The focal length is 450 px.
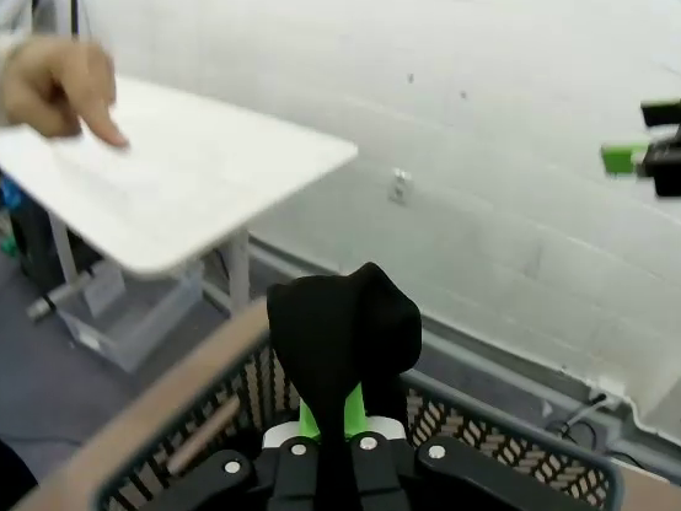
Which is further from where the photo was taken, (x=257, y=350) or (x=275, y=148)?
(x=275, y=148)

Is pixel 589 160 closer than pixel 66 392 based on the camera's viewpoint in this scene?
Yes

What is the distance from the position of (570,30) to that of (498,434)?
1135mm

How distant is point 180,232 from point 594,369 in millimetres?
1561

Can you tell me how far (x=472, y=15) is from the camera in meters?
1.122

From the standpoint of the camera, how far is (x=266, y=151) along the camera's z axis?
817 mm

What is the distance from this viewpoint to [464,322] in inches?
67.88

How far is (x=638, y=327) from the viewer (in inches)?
51.16

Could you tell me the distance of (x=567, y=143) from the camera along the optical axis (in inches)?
45.91

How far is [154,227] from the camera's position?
0.592 m

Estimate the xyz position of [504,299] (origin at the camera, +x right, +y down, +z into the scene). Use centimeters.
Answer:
(60.4, 16.2, 156.5)

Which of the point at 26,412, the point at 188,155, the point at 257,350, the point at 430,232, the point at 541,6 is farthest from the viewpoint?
the point at 430,232

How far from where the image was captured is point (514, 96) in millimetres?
1186

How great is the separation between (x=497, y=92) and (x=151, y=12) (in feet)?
5.347

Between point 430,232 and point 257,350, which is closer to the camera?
point 257,350

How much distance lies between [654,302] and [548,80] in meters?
0.810

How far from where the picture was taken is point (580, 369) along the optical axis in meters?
1.521

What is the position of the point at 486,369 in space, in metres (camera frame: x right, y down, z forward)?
(0.568, 0.446, 1.643)

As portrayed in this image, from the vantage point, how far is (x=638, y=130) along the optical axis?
1020 millimetres

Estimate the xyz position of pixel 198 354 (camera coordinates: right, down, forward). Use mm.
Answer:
(-150, 104, 447)

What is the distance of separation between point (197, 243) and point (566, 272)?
48.78 inches

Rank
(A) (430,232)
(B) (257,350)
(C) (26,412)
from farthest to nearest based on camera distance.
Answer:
(A) (430,232), (C) (26,412), (B) (257,350)

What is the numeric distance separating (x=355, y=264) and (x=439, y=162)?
62.9 centimetres
